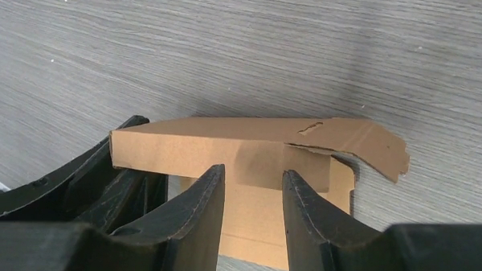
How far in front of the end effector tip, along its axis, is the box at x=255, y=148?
That'd be 15 millimetres.
